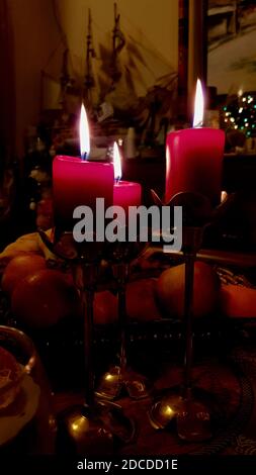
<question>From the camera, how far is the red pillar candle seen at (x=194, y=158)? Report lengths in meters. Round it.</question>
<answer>Estimated at 0.55 meters.</answer>
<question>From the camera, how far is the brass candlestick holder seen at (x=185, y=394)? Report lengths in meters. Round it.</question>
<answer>Estimated at 0.57 meters.</answer>
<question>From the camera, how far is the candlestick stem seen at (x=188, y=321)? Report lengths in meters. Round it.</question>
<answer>Estimated at 0.56 meters.</answer>
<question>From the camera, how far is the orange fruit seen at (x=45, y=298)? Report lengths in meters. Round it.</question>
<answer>Estimated at 0.62 meters.</answer>
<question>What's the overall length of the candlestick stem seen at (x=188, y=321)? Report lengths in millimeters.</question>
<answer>Around 138 millimeters long.</answer>
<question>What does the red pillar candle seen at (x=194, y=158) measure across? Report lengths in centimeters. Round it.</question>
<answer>Close to 5 centimeters.</answer>
